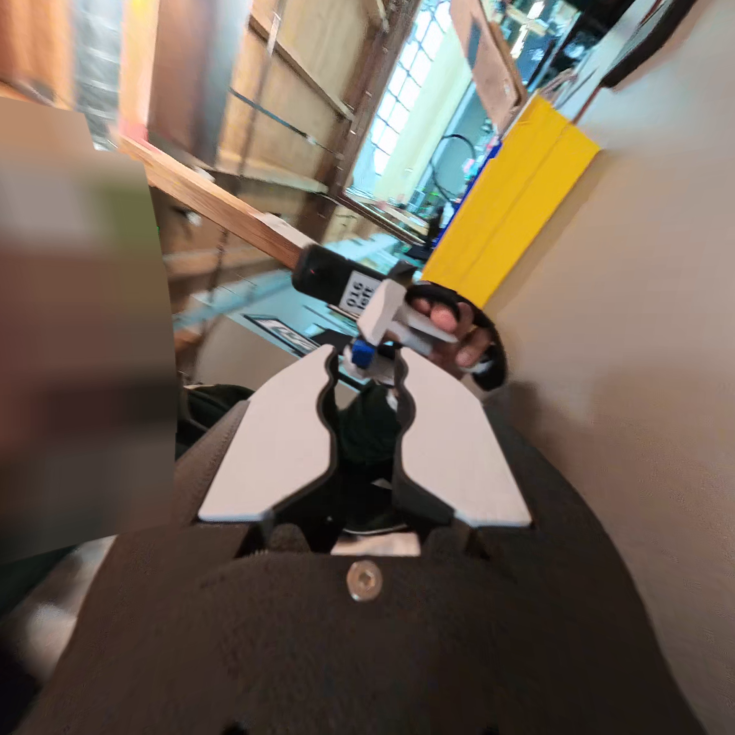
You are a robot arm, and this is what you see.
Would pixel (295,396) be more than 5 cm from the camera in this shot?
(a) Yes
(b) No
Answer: (a) Yes
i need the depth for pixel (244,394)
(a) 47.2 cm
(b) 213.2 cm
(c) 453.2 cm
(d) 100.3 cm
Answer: (a) 47.2 cm
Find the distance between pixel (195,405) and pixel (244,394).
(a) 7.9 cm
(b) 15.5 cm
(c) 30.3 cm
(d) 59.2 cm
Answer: (a) 7.9 cm
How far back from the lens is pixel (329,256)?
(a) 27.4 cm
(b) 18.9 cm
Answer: (a) 27.4 cm
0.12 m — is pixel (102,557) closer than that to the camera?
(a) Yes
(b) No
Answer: (b) No
